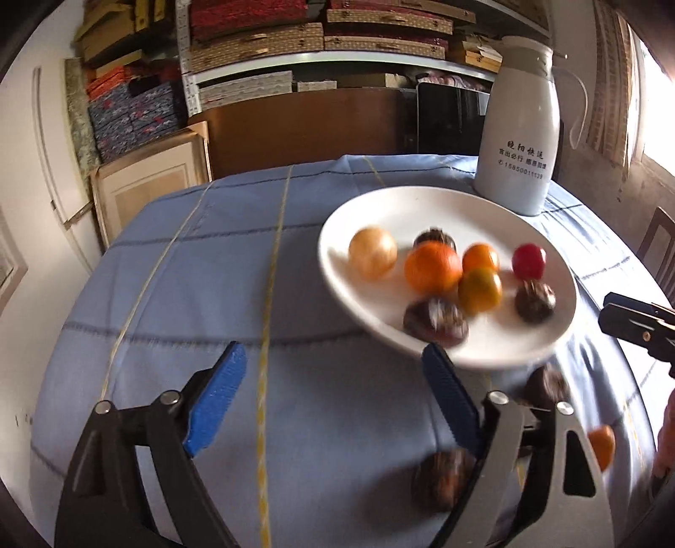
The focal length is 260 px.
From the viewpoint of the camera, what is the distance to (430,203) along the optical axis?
30.7cm

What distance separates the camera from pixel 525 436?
5.4 centimetres

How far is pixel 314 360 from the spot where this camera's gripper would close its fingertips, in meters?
0.055

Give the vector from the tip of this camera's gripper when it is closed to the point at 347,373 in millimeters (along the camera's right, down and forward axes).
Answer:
(10, 31, 39)

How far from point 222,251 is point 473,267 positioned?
263mm

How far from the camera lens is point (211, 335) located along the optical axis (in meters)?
0.196

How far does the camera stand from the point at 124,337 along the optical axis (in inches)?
7.44

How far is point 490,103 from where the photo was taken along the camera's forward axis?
286 millimetres

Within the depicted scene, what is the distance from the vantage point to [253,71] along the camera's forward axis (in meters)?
0.775

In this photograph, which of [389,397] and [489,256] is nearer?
[389,397]

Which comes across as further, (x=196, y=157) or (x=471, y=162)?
(x=196, y=157)

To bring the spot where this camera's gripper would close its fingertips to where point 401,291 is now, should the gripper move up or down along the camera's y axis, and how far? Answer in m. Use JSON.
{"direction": "up", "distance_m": 0.023}

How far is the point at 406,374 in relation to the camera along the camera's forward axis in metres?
0.165

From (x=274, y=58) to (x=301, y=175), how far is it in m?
0.753

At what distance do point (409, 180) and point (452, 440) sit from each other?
1.306 ft

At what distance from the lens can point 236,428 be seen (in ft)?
0.457

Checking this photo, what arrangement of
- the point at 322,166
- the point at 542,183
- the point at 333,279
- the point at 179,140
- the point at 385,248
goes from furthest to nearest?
the point at 179,140
the point at 322,166
the point at 542,183
the point at 385,248
the point at 333,279

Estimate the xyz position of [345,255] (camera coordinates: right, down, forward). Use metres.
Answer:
(0.011, -0.020, 0.236)

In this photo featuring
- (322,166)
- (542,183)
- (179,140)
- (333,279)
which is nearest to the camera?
(333,279)

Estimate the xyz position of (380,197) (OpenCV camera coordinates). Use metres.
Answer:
(0.056, -0.095, 0.295)

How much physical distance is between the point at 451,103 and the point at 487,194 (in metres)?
0.787

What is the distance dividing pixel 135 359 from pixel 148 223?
289mm

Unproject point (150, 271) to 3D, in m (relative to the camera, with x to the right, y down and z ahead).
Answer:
(-0.224, -0.007, 0.261)

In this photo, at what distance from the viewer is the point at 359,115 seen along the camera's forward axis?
0.917 metres

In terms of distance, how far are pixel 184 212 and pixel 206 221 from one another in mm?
76

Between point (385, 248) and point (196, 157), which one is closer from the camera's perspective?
point (385, 248)

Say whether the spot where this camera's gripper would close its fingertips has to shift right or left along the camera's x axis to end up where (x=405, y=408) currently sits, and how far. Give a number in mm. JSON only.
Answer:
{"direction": "right", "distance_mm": 46}
